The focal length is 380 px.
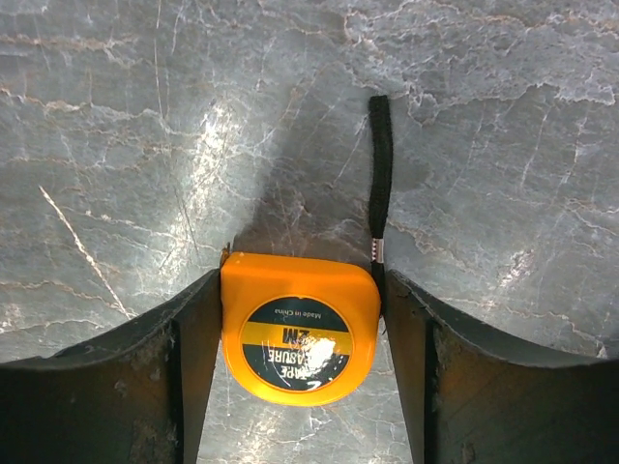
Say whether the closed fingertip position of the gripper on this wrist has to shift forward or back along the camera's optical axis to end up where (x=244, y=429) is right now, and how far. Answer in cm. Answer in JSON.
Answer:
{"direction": "forward", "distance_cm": 3.0}

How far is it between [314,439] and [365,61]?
0.17m

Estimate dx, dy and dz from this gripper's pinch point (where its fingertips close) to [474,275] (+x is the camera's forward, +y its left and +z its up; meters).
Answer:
(0.002, -0.069, 0.001)

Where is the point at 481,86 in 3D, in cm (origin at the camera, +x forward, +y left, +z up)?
(13.0, -6.0, 5.1)

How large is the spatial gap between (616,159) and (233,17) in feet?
0.47

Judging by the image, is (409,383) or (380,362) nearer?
(409,383)

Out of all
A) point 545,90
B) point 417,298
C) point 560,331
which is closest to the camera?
point 417,298

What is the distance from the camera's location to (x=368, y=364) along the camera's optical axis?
13.7 centimetres

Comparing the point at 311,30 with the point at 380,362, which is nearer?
the point at 311,30

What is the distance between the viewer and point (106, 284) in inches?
6.29

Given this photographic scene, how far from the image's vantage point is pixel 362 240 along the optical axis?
0.489 feet

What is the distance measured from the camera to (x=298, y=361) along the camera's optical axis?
5.34 inches

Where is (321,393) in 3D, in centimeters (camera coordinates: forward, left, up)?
(13.8, -0.5, -5.9)

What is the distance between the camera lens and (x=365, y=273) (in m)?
0.14

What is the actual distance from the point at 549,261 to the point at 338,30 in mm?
118

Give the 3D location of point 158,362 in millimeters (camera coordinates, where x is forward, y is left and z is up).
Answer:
(82, 33, -28)

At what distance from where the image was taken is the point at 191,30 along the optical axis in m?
0.13

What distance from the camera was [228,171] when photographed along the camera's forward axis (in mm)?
143

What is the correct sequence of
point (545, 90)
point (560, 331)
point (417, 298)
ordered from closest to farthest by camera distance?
point (417, 298), point (545, 90), point (560, 331)

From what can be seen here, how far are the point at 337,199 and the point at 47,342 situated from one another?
14.5 cm

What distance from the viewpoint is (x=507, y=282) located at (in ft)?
0.50

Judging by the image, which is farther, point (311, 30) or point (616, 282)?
point (616, 282)

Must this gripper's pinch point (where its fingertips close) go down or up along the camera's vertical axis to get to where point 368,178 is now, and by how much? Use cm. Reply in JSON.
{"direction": "up", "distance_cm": 3.8}

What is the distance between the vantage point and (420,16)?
12.5 cm

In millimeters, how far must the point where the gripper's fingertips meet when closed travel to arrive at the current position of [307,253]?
10

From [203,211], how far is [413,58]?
0.09m

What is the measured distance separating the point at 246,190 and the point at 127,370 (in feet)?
0.29
